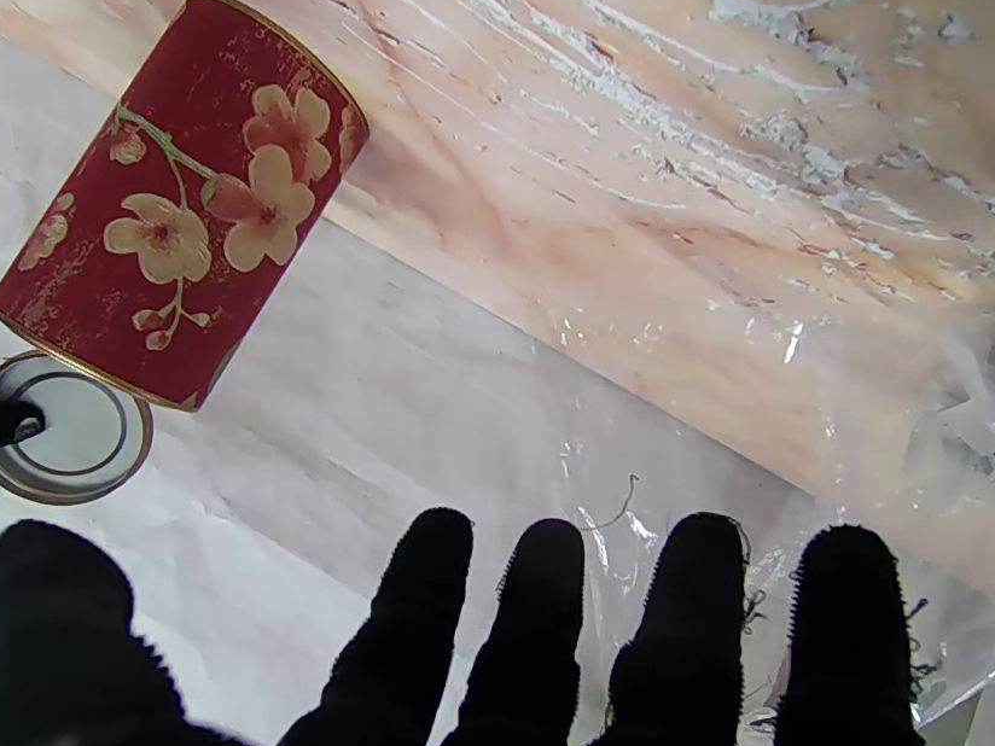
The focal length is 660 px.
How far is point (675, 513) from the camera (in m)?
0.541
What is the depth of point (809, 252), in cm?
23.8
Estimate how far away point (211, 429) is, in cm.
51.0
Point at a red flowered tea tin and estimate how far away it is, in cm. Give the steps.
Position in the image: (138, 284)
Edge pixels: (83, 371), (295, 40)
Span in pixels = √((295 − 83)² + (371 − 40)²) = 393 px
True span ≈ 16.8 cm
Depth = focal length × true span / span in pixels = 660 × 16.8 / 393 = 28.2 cm
